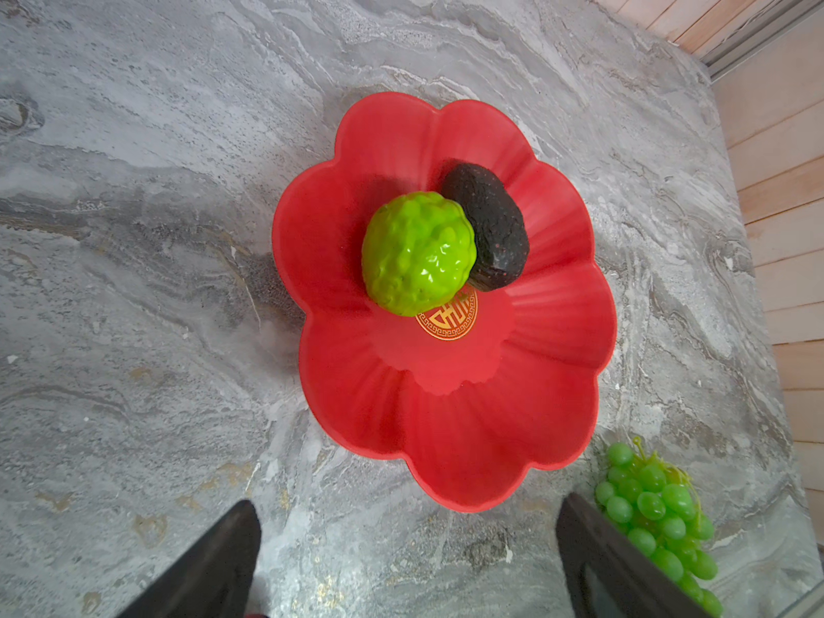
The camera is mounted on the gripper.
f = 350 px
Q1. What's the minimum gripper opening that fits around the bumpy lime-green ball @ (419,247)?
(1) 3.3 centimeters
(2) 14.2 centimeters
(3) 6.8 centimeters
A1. (3) 6.8 centimeters

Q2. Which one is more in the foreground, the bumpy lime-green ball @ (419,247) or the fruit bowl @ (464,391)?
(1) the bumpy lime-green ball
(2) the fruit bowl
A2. (1) the bumpy lime-green ball

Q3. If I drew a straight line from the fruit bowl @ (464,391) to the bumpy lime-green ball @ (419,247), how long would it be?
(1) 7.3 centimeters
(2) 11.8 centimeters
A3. (2) 11.8 centimeters

